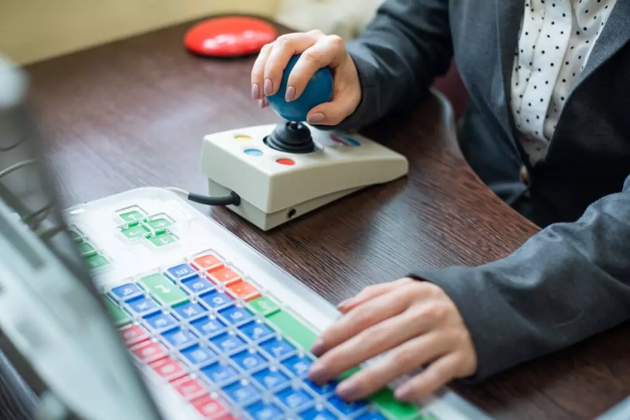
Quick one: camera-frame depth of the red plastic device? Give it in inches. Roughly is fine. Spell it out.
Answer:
forty-nine inches
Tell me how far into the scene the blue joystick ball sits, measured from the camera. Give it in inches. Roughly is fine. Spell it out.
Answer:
thirty-seven inches
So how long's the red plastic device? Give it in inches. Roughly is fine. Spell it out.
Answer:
four inches
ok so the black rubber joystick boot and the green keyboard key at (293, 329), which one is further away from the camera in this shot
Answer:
the black rubber joystick boot
